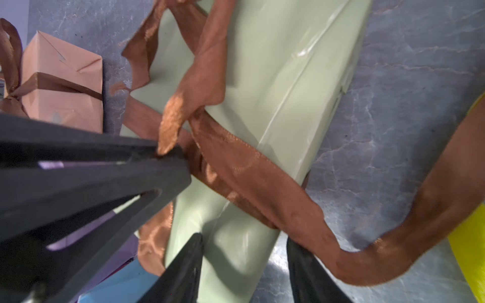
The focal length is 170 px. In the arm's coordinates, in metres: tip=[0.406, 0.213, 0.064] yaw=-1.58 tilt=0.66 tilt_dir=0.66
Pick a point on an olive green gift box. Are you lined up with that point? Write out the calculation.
Olive green gift box: at (275, 79)
Where the gripper would land, going straight down: (271, 214)
Offset right in the picture ≈ 0.021 m
Offset up in the picture ≈ 0.078 m
Picture right, in the arm's axes = (cos(yaw), sin(yaw)) = (cos(-1.58), sin(-1.58)) = (-0.009, -1.000)
Picture up, in the arm's axes = (-sin(yaw), cos(yaw)) = (1.000, -0.009)
Move = offset right * picture right + offset up * picture up = 0.021 * (-0.009, -1.000) + 0.078 * (1.000, -0.009) = (0.078, -0.022) m
New position = tip + move = (0.406, 0.213) + (0.078, -0.022) = (0.484, 0.191) m
Length of the move = sqrt(0.078^2 + (-0.022)^2) = 0.081 m
Lined up (within 0.02 m)? 0.081 >= 0.02, so no
